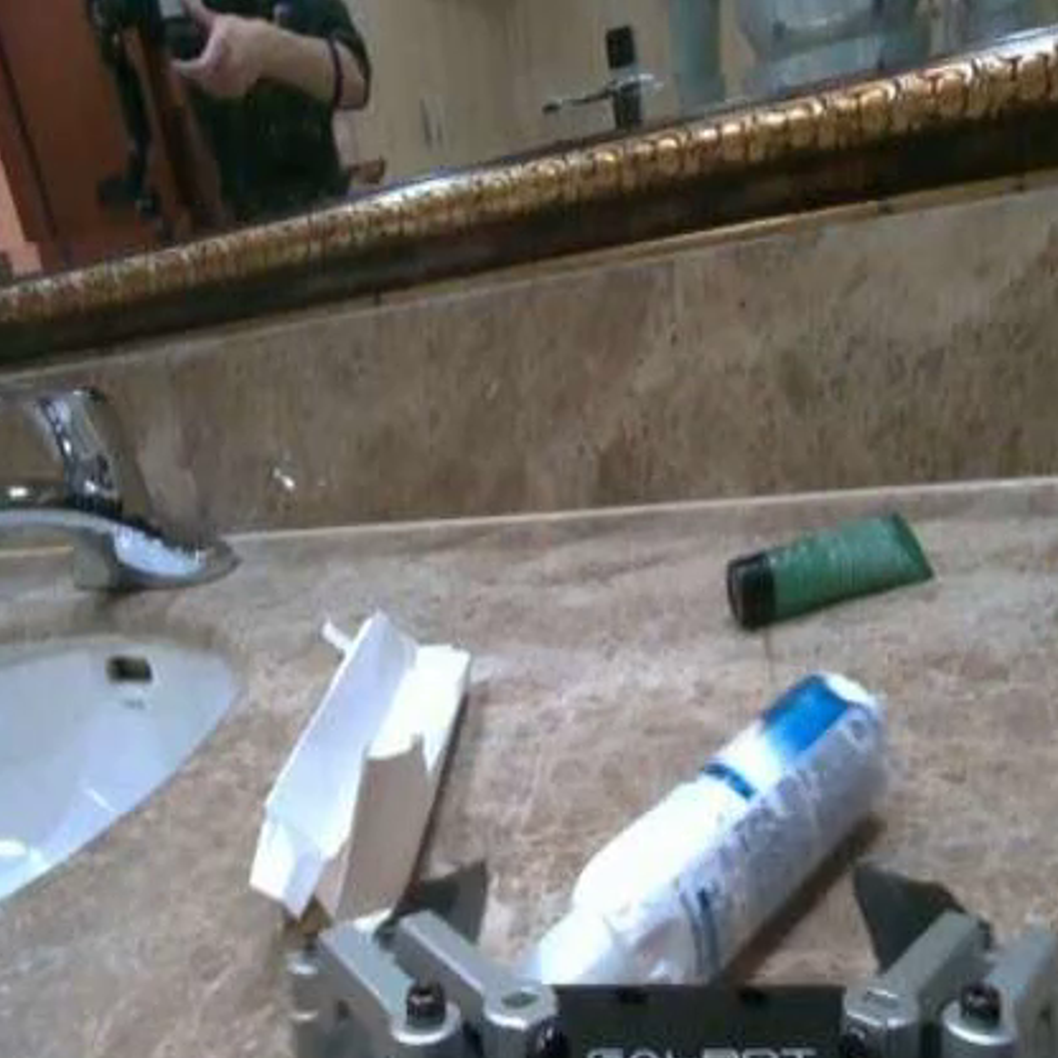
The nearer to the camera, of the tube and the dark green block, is the tube.
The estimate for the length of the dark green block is 3.9in.
